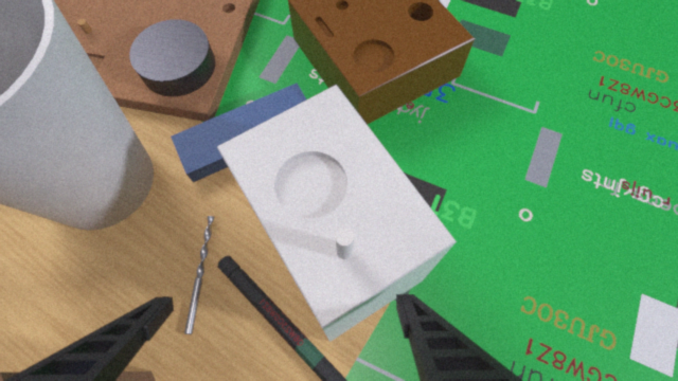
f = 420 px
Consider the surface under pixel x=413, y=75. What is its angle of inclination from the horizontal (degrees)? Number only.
89
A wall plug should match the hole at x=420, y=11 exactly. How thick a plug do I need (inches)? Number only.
0.6
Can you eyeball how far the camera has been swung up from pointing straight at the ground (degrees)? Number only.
23
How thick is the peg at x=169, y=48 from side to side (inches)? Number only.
1.8
